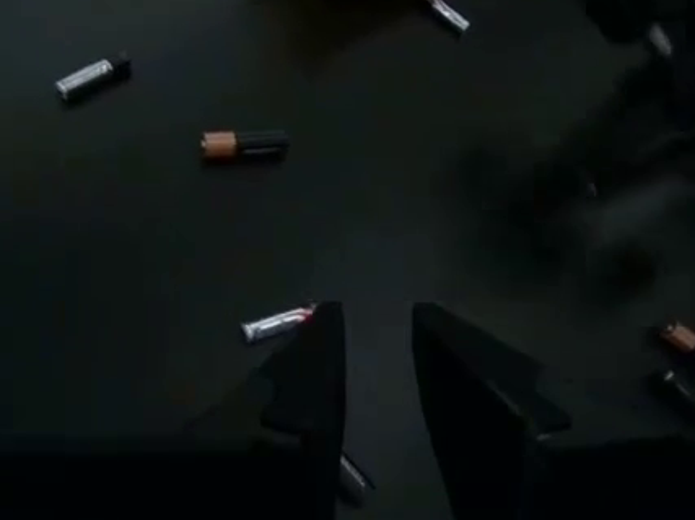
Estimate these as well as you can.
Quick check: fingertips to the dark battery at pixel 100,75, along the approach axis, how far?
21.1 centimetres
How far should the fingers shift up or down, in the wrist frame, to be in line with the dark battery at pixel 100,75?
3.8 centimetres up
Left or right: which way must the jaws travel to line up with the dark battery at pixel 100,75?
Left
